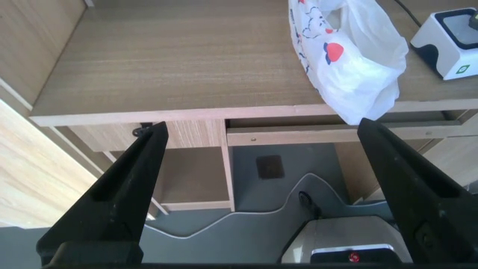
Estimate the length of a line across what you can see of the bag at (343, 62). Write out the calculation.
True span ≈ 15.9 cm
Opposite edges: (301, 62), (405, 62)
Span in pixels = 405 − 301 = 104 px
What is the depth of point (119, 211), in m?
0.082
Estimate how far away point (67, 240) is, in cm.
6.9
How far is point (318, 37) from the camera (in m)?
0.349
